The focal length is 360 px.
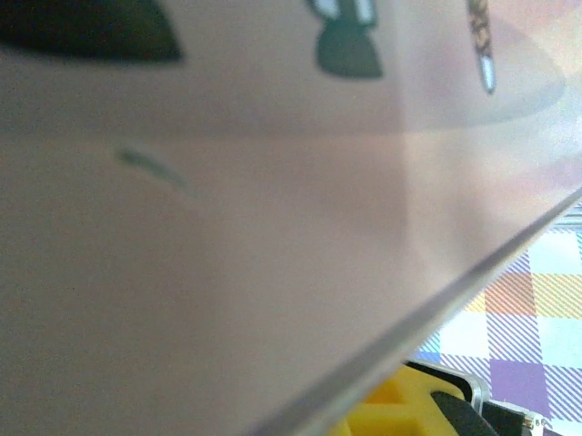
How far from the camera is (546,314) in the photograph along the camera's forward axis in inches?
26.91

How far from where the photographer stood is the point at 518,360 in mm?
668

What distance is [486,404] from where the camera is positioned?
164 mm

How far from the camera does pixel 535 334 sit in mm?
676

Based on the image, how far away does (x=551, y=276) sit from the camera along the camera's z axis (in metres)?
0.708

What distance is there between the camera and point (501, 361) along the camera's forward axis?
67.5 cm

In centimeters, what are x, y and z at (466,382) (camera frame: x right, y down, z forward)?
(8.6, 7.8, 16.8)

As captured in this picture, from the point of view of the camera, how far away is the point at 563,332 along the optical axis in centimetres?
66.3

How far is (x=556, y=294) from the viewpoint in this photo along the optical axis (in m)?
0.692

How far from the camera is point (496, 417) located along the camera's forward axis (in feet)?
0.530
